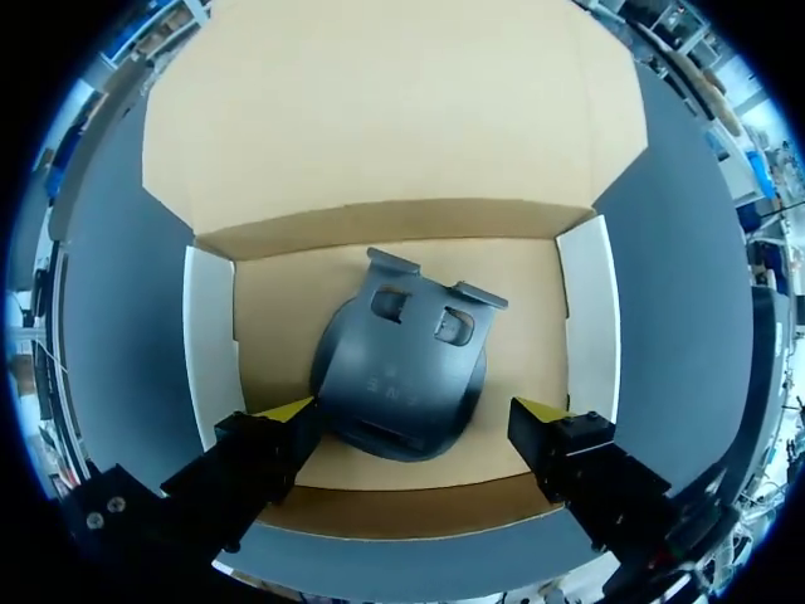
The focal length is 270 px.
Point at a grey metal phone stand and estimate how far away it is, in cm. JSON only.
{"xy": [398, 371], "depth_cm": 11.7}
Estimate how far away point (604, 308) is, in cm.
10.6
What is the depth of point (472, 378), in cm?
12.7
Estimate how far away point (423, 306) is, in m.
0.12
